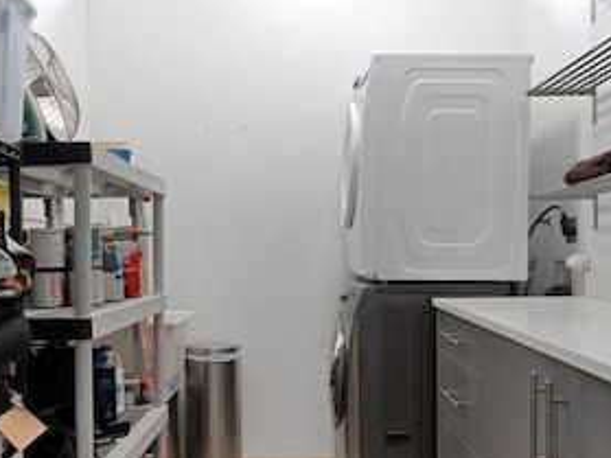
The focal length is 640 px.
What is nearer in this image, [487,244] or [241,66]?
[487,244]

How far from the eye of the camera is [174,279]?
3390mm

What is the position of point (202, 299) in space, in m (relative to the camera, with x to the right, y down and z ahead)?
(-0.56, 0.38, 3.39)

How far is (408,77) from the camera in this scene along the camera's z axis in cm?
266

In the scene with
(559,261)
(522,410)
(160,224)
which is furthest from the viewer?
(559,261)

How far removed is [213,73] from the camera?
3414mm

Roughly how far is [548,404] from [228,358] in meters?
2.00

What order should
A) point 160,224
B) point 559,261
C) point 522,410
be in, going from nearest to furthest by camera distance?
point 522,410 → point 160,224 → point 559,261

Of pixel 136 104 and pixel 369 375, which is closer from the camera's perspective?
pixel 369 375

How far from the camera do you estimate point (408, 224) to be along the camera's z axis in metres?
2.66

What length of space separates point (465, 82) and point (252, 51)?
1.22 meters

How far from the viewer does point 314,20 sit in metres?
3.42

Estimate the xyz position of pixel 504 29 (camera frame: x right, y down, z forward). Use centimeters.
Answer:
(102, -102, 342)

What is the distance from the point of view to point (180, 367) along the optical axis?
3.11m

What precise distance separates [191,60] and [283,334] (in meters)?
1.53

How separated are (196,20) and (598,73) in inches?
79.1

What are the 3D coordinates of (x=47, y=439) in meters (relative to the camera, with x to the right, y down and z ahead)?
(-0.65, 0.53, 1.54)

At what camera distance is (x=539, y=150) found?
10.2ft

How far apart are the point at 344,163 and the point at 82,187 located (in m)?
1.82

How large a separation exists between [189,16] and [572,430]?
2.88 metres

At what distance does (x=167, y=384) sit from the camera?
8.14 ft

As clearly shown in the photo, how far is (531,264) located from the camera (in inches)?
122

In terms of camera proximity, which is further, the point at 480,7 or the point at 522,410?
the point at 480,7
